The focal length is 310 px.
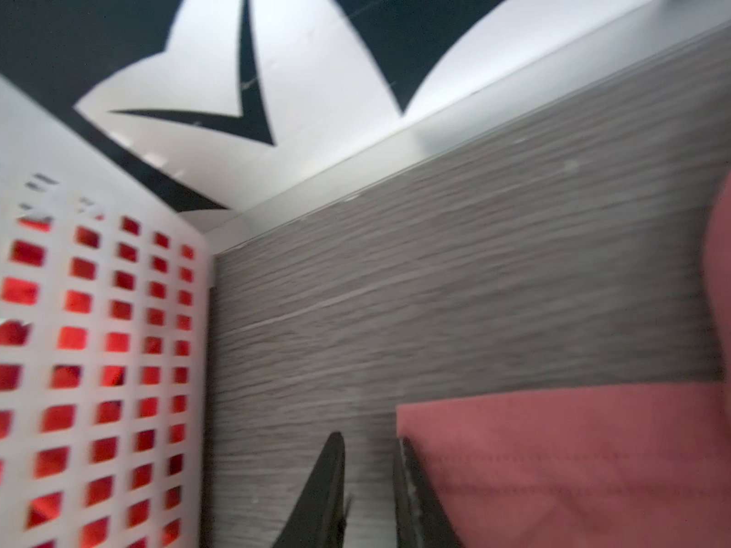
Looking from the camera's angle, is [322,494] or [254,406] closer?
[322,494]

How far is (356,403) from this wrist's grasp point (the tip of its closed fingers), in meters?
0.018

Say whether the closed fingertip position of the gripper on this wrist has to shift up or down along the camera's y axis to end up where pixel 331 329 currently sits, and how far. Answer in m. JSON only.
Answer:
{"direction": "up", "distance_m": 0.030}

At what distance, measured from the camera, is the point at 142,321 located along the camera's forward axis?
11.6cm

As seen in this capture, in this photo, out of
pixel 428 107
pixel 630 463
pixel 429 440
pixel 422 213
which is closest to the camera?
pixel 630 463

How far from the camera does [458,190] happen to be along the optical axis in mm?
108

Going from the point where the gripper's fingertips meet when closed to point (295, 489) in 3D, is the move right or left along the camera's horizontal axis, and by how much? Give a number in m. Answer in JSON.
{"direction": "left", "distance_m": 0.027}

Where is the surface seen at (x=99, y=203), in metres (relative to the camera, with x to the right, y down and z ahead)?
(-0.094, -0.023, 0.110)

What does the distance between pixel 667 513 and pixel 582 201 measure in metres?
0.073

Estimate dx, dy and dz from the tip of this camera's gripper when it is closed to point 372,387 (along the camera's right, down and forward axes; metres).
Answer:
(0.002, -0.014, 0.014)

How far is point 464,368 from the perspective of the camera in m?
0.094

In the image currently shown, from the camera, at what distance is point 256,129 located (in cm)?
14.3

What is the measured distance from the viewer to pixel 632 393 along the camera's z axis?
0.072 meters

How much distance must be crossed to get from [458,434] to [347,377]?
0.043 m

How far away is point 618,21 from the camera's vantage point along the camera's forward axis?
10.9 cm

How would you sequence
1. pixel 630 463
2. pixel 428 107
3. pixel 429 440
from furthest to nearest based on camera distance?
1. pixel 428 107
2. pixel 429 440
3. pixel 630 463

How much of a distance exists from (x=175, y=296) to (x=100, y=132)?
0.259ft

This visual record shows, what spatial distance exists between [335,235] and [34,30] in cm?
11.6

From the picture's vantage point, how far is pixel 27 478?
0.077 meters

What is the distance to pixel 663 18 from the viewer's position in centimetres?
10.1

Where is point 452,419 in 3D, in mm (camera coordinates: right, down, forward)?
(26, 41, 91)

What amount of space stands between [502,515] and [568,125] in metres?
0.108

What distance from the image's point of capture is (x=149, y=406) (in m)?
0.112

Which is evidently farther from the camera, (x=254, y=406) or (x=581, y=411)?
(x=254, y=406)

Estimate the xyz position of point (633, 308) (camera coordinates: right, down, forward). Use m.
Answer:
(0.069, 0.008, 0.077)

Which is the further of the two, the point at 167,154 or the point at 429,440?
the point at 167,154

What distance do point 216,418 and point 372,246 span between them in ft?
0.338
